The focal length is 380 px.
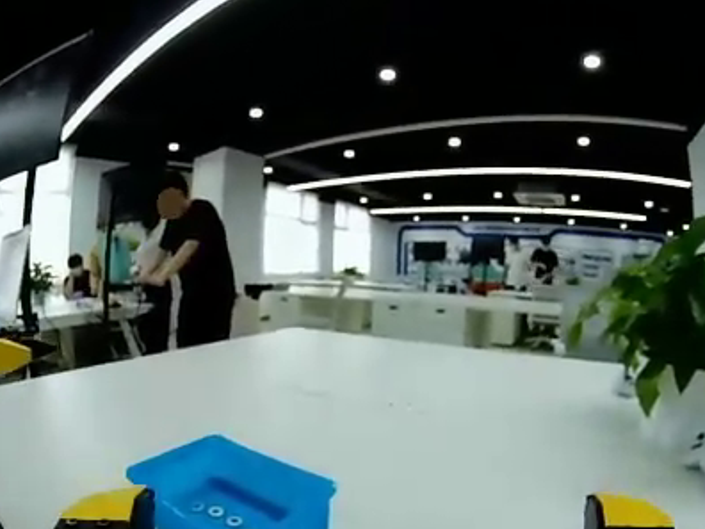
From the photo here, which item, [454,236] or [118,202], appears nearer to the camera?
[118,202]

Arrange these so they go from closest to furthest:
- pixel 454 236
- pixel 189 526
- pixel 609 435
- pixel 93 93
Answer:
pixel 189 526, pixel 609 435, pixel 93 93, pixel 454 236

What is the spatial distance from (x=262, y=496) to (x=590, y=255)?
17.807 feet

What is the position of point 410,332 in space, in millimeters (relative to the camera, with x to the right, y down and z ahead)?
(437, 509, 2791)

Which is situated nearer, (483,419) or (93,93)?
(483,419)

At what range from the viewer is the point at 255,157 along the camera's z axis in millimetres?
4325

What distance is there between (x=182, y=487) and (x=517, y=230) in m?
5.517

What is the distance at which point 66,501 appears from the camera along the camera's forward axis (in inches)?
9.70

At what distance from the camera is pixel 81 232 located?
367.6 cm

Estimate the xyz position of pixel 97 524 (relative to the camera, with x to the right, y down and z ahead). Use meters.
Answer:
(-0.070, 0.065, 0.065)

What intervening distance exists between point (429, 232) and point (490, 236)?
3.027 ft

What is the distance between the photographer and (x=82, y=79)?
2420mm

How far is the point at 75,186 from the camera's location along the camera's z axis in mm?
3589

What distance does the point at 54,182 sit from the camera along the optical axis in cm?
334.0

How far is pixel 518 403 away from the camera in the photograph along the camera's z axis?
0.606m

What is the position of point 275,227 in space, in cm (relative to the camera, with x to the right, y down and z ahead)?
(-112.4, -55.7, 540.8)

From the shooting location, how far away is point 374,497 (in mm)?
334

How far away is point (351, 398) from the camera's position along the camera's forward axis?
649mm

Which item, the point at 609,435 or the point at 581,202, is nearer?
the point at 609,435

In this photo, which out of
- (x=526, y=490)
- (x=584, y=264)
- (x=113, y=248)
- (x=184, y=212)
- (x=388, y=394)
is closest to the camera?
(x=526, y=490)

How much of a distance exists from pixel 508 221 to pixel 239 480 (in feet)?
18.143

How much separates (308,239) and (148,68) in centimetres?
346.7

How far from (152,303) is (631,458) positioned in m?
2.625
